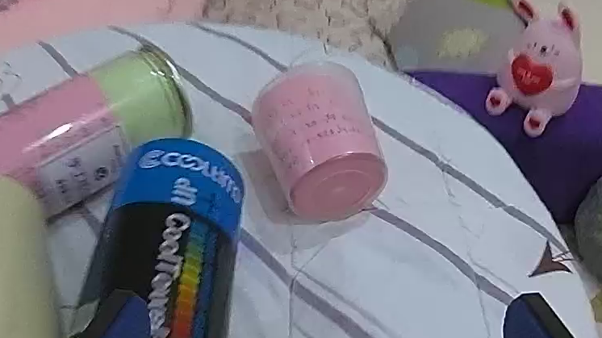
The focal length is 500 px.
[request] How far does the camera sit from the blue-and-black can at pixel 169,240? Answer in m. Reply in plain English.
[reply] In this image, the depth of the blue-and-black can at pixel 169,240 is roughly 0.182 m.
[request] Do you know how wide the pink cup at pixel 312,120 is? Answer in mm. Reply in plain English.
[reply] Edge to edge, the pink cup at pixel 312,120 spans 55 mm.
